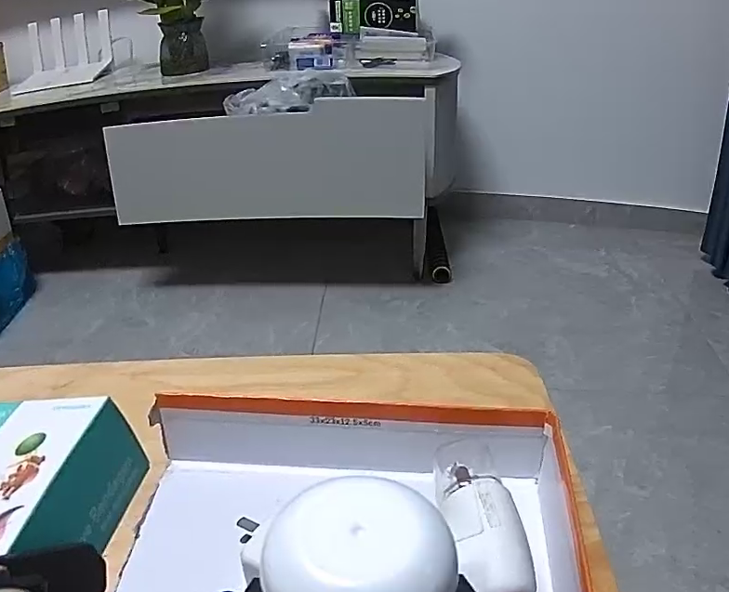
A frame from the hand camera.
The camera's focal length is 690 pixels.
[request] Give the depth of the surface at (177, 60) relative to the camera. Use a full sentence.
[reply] From the viewpoint of this photo, the surface at (177, 60) is 137.9 centimeters away.
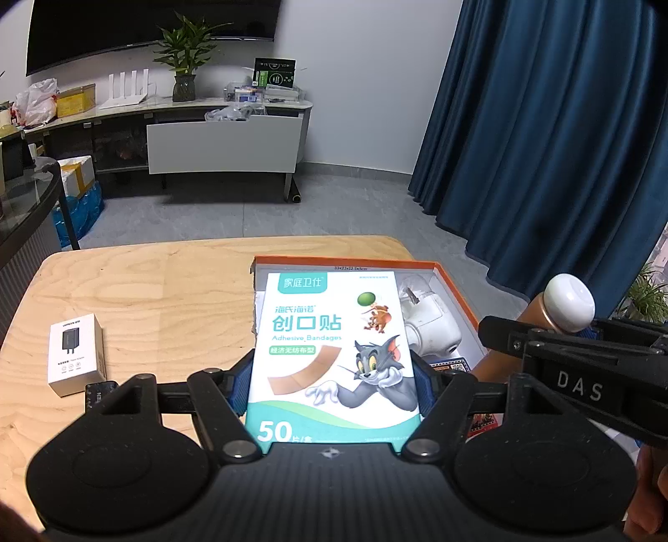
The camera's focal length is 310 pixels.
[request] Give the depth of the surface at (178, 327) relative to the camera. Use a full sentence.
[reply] From the viewpoint of this photo, the surface at (178, 327) is 29.1 centimeters away.
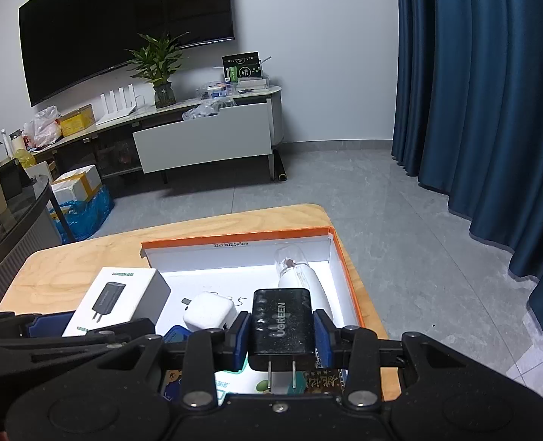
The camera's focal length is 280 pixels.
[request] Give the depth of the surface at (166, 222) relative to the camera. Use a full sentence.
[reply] From the viewpoint of this photo, the surface at (166, 222) is 115.7 centimeters away.
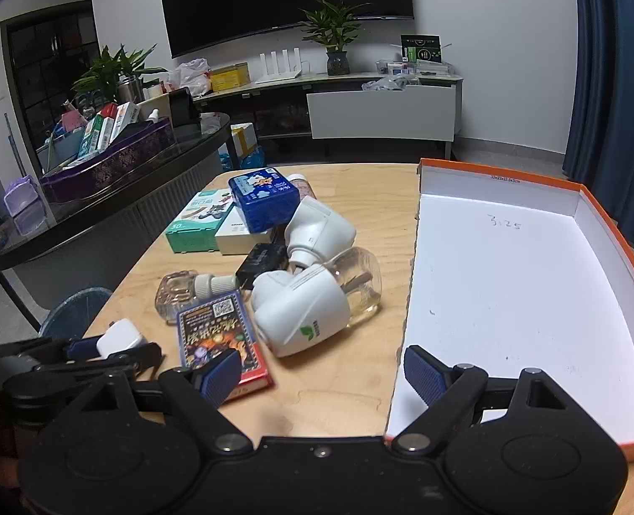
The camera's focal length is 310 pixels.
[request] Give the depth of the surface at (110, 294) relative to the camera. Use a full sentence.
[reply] From the viewpoint of this photo, the surface at (110, 294) is 47.1 centimeters away.
